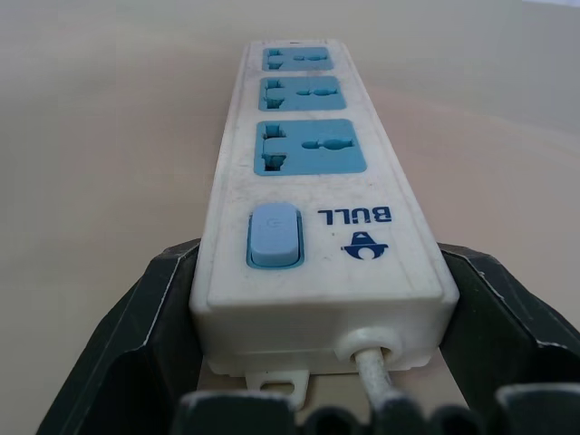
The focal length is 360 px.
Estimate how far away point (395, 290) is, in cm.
7.1
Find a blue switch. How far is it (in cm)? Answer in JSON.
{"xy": [273, 234], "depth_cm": 7.7}
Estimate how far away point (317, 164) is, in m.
0.104
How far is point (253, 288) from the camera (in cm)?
7.1
